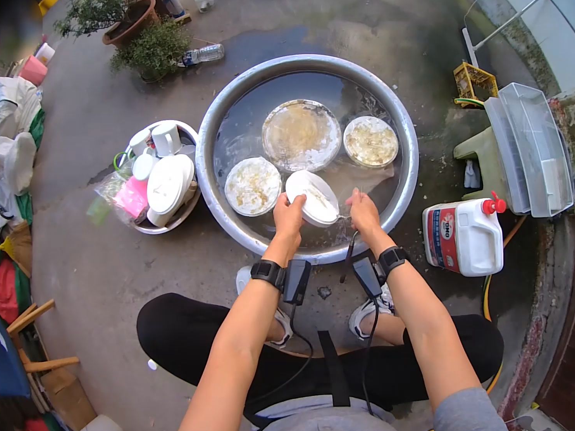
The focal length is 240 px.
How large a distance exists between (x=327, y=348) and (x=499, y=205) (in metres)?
0.51

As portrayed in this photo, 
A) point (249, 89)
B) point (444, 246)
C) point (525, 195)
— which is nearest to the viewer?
point (525, 195)

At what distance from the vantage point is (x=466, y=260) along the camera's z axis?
17.04 inches

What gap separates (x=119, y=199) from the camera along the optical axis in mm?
538

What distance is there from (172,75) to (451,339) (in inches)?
43.63

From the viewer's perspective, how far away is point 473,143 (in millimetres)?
525

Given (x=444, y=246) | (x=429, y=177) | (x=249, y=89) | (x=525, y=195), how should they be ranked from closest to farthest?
1. (x=525, y=195)
2. (x=444, y=246)
3. (x=249, y=89)
4. (x=429, y=177)

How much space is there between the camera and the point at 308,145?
57.6 cm

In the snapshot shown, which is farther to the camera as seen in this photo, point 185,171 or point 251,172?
point 251,172

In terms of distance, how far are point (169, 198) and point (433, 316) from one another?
58.1cm

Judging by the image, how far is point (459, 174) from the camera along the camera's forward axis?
647 mm

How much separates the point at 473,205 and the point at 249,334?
1.734ft

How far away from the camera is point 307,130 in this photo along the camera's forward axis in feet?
1.88

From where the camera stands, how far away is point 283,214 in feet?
1.48

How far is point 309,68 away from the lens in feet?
1.83

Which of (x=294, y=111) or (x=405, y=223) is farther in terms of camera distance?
(x=405, y=223)

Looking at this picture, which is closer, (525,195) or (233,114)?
(525,195)

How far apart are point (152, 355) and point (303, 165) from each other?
511 mm

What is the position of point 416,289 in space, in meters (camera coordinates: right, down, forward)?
(0.190, 0.109, 0.304)

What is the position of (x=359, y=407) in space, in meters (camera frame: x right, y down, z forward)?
(0.126, 0.353, 0.316)

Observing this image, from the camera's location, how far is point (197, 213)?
707 mm

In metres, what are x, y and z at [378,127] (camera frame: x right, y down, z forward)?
(0.234, -0.235, 0.563)

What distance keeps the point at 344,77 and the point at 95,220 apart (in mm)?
860
